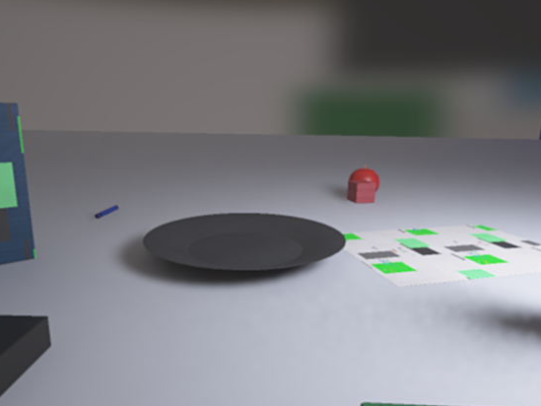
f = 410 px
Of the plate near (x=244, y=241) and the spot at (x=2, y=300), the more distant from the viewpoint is the plate near (x=244, y=241).
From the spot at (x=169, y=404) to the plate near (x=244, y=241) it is 33.2 centimeters.
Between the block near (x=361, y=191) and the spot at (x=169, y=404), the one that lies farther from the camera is the block near (x=361, y=191).
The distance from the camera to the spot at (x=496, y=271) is 48.3 centimeters.
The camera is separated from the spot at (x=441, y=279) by 45.5 centimeters.
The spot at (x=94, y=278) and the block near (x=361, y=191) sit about 58.5 centimeters from each other.
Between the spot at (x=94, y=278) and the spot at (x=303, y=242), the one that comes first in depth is the spot at (x=94, y=278).
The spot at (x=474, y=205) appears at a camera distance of 87.7 centimeters.
